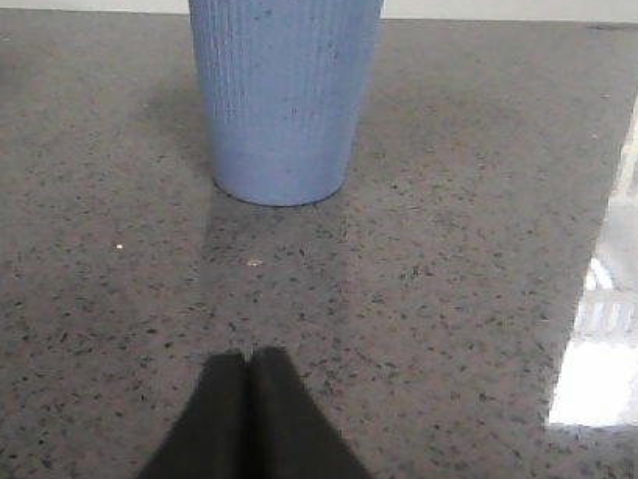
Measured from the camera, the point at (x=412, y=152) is 36.2 cm away.
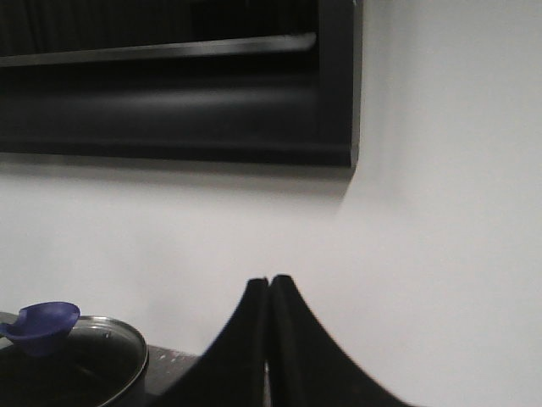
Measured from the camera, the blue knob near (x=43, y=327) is 35.9 cm away.
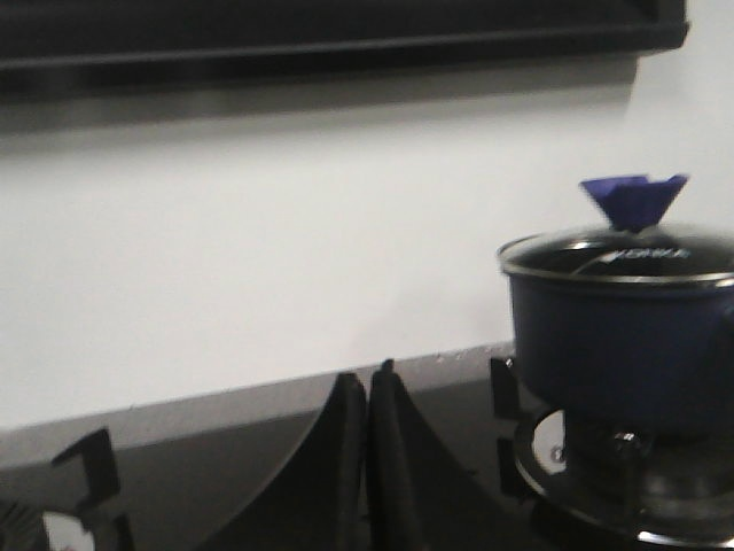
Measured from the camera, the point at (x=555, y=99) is 61.7 cm away.
